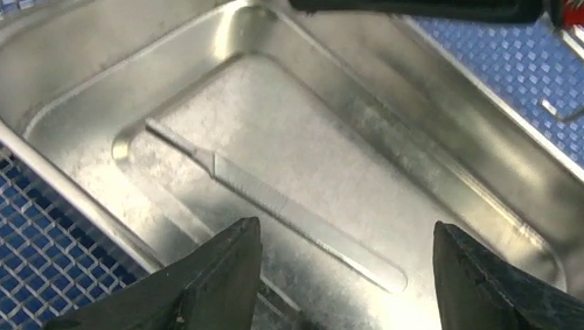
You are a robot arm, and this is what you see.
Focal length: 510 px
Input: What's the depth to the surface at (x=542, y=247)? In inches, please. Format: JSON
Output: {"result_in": 9.5}
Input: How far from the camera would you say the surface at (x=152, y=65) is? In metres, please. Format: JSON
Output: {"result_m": 0.227}
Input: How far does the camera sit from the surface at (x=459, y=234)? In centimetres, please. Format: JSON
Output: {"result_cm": 12.7}
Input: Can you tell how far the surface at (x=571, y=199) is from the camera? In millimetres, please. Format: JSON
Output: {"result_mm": 221}
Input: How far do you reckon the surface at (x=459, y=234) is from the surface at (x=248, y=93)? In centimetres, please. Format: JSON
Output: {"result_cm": 13.6}
